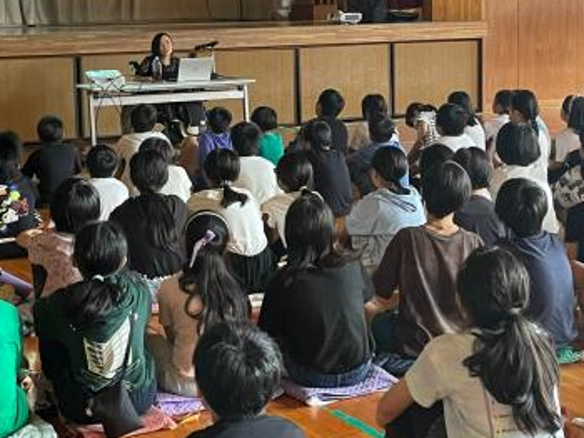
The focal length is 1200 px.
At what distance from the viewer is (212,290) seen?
3.84m

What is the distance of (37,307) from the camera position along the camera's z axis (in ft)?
12.4

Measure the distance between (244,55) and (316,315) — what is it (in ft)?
19.1

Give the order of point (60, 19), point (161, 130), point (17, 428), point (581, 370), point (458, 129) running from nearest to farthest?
point (17, 428)
point (581, 370)
point (458, 129)
point (161, 130)
point (60, 19)

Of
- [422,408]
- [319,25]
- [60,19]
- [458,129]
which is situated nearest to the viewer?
[422,408]

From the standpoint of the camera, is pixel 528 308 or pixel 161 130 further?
pixel 161 130

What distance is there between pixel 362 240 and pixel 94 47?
4744 millimetres

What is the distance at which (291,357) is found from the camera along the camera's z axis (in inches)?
165

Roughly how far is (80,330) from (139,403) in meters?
0.39

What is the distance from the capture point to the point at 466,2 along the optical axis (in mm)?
10941

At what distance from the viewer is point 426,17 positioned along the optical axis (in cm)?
1092

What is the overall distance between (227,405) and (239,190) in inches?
114

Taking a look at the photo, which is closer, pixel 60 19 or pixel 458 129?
pixel 458 129

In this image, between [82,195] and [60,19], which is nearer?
[82,195]

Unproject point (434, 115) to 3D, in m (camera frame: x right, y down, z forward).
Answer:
(0.88, -0.64, 7.41)

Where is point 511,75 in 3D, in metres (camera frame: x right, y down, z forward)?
(2.15, -1.40, 11.69)

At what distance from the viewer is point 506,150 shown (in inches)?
209

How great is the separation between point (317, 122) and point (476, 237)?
2.29 meters

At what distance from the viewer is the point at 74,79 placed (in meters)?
9.10

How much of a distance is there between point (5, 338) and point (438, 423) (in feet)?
4.40

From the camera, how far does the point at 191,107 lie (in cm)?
871

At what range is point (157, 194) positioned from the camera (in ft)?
15.7

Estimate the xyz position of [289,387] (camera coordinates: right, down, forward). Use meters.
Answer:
(-0.01, 0.58, 4.22)
